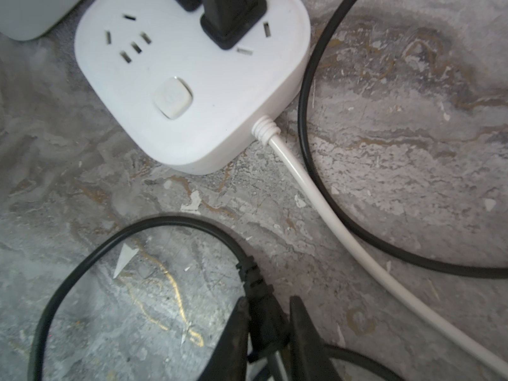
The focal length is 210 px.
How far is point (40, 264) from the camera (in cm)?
12.8
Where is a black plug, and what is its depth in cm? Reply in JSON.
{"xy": [229, 17], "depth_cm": 8.8}
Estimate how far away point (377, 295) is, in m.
0.109
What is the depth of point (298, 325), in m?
0.078
